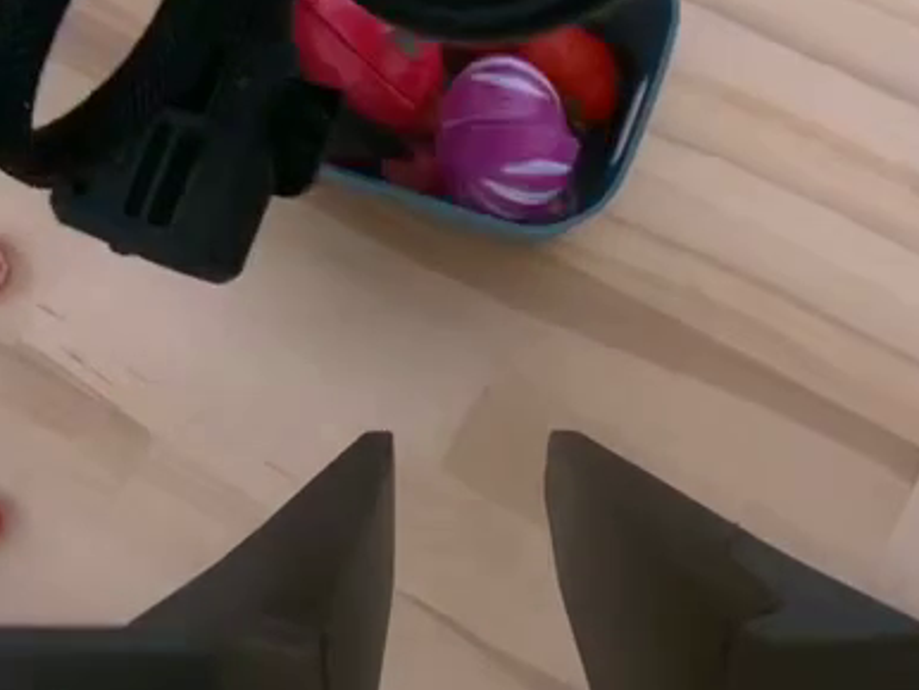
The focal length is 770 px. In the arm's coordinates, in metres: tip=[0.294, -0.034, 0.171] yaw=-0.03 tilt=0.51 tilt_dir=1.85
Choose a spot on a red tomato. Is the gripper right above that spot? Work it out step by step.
Red tomato: at (565, 53)
Spot straight below the gripper: (521, 433)
Offset right in the image: about 0.019 m
Offset up in the image: about 0.135 m
Image right, in the arm's axes = (cos(yaw), sin(yaw)) = (cos(-0.03), sin(-0.03)) = (1.000, -0.030)
Image up, in the arm's axes = (-sin(yaw), cos(yaw)) = (0.030, 1.000)
Move = offset right * image right + offset up * image up = 0.019 * (1.000, -0.030) + 0.135 * (0.030, 1.000) = (0.023, 0.134) m
Target = tip + move = (0.294, -0.034) + (0.023, 0.134) = (0.317, 0.100) m
Distance to move = sqrt(0.023^2 + 0.134^2) = 0.136 m
Lined up (within 0.02 m)? 0.136 >= 0.02, so no
